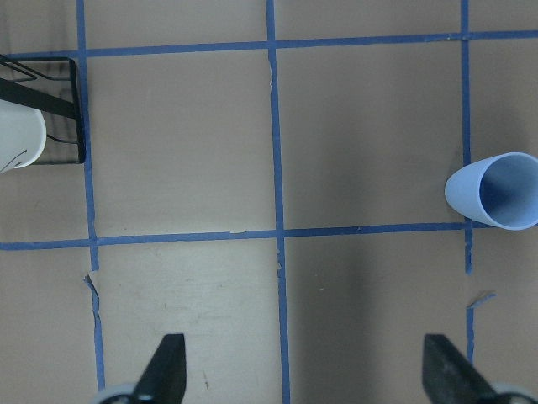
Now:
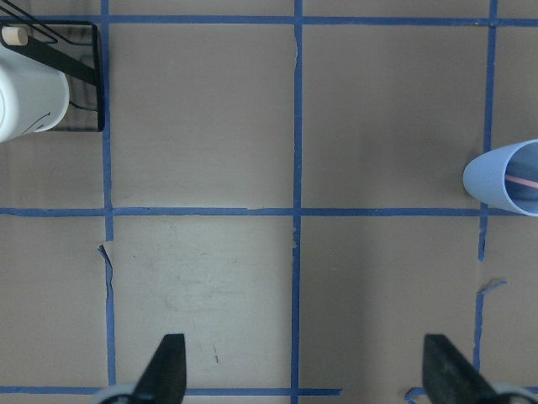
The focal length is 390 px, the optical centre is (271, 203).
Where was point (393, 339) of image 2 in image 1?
[384, 358]
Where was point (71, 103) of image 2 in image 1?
[51, 137]
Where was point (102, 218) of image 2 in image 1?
[88, 248]
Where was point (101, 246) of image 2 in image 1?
[87, 276]
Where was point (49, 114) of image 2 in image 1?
[25, 151]
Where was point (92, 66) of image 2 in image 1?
[71, 100]
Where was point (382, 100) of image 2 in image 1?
[359, 119]
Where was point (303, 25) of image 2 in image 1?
[277, 49]
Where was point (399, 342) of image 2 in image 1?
[391, 360]
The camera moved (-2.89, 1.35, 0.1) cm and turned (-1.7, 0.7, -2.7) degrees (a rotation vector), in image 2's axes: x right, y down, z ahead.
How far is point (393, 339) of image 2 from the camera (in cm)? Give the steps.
In image 1: (384, 358)
Lens distortion: small
Corrected for the turn = (384, 358) rotated by (1.7, -0.7, 2.7) degrees = (371, 349)
Shift in x = 371 - 393 = -22 px
Pixels from centre = 371 - 271 = 100 px
Depth = (focal length * move right - pixels from centre * move ahead) / shift = (390 * (-2.89) - 100 * 0.1) / (-22) = (-1127.1 - 10) / (-22) = -1137.1 / (-22) = 51.7 cm
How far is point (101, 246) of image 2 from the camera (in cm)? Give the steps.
In image 1: (87, 276)
Lens distortion: small
Corrected for the turn = (87, 276) rotated by (1.7, -0.7, 2.7) degrees = (79, 256)
Shift in x = 79 - 101 = -22 px
Pixels from centre = 79 - 271 = -192 px
Depth = (focal length * move right - pixels from centre * move ahead) / shift = (390 * (-2.89) - (-192) * 0.1) / (-22) = (-1127.1 - (-19.2)) / (-22) = -1107.9 / (-22) = 50.4 cm
